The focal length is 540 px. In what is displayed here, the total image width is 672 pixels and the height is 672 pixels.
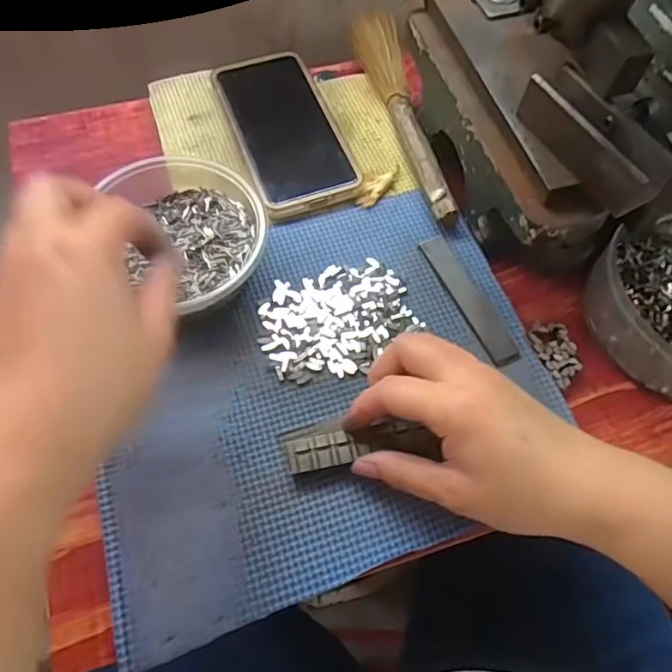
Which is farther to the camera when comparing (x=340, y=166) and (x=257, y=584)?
(x=340, y=166)

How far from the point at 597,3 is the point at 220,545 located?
13.71 inches

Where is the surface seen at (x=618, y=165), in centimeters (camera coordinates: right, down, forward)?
(14.7, -8.9, 28.2)

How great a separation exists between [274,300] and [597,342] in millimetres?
217

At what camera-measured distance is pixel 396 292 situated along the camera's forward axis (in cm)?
35.8

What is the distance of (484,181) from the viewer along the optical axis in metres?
0.35

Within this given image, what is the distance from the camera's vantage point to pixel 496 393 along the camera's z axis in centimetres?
26.2

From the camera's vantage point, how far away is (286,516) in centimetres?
29.6

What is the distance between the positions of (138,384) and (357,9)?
53.7cm

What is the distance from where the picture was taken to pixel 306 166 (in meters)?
0.39

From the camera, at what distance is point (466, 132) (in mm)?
357

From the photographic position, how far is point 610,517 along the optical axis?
0.24 meters

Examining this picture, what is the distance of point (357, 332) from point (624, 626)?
11.57 inches

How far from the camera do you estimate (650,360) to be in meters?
0.34

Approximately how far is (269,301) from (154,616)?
0.622 feet

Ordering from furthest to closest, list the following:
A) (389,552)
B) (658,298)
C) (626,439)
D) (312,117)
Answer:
(312,117)
(658,298)
(626,439)
(389,552)

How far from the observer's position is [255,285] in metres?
0.36

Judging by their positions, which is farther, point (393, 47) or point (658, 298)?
point (393, 47)

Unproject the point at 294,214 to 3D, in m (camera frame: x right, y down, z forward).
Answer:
(-0.030, -0.088, 0.389)

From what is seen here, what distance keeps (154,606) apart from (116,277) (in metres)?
0.17

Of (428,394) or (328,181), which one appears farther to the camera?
(328,181)

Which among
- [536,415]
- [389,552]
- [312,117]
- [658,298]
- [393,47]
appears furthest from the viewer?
[393,47]

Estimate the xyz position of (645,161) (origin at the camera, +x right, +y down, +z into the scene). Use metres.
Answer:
(0.166, -0.093, 0.291)
